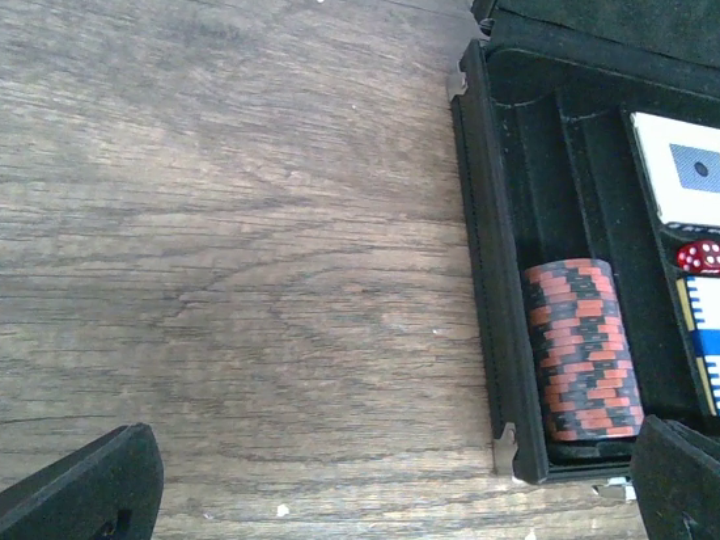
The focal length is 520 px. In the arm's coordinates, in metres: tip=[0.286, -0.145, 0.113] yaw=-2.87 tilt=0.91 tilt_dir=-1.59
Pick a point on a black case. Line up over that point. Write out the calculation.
Black case: at (681, 33)
Where the gripper would land: (298, 474)
Offset right in the picture ≈ 0.188 m
Offset up in the picture ≈ 0.228 m
Picture right, in the arm's axes = (cos(yaw), sin(yaw)) = (cos(-2.87), sin(-2.87)) = (-0.963, -0.268)
Picture up, in the arm's axes = (-sin(yaw), cos(yaw)) = (0.268, -0.963)
Move = offset right × picture right + offset up × picture up = 0.188 × (-0.963, -0.268) + 0.228 × (0.268, -0.963) = (-0.120, -0.270) m
New position = tip + move = (0.286, -0.145) + (-0.120, -0.270) = (0.166, -0.415) m
Distance to move = √((-0.120)² + (-0.270)²) = 0.295 m
Lined up already (within 0.02 m)? 0.295 ≥ 0.02, so no
